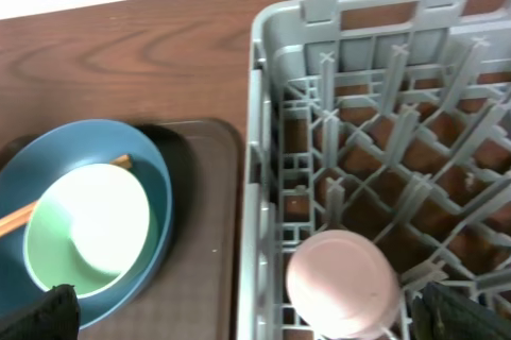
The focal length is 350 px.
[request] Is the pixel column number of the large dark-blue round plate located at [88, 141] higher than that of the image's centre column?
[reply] no
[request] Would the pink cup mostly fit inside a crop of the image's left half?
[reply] no
